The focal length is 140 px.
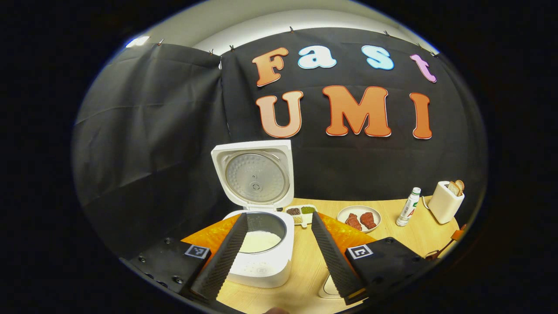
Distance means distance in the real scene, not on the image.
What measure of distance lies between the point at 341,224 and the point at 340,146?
0.629m

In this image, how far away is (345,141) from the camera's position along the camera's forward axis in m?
0.646

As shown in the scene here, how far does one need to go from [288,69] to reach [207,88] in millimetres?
636

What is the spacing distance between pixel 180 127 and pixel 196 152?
220 mm

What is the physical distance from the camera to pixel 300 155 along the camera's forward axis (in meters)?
0.790

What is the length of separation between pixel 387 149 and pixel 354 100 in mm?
320

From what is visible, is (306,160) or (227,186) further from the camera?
(306,160)

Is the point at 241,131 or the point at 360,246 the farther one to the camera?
the point at 241,131

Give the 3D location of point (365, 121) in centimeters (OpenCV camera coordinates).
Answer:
(42.5, -21.2, 56.7)

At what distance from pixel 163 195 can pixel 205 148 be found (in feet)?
1.530

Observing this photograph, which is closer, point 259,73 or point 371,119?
point 371,119

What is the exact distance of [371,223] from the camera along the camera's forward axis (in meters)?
0.423

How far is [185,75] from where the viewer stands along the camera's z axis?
631 millimetres

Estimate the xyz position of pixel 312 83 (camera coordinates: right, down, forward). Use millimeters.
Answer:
(185, -460, 637)

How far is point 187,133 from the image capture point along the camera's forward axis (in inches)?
28.40

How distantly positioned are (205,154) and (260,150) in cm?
68.2

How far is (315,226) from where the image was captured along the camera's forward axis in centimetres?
12.6

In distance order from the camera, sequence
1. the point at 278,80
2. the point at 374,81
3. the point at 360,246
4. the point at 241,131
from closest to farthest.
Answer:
the point at 360,246 < the point at 374,81 < the point at 278,80 < the point at 241,131

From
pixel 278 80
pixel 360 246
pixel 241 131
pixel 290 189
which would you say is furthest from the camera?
pixel 241 131

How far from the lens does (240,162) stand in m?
0.393

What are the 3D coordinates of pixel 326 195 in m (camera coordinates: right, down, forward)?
(0.285, 0.246, 0.765)

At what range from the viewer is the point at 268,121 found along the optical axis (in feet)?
2.785

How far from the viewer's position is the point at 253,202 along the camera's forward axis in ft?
1.491
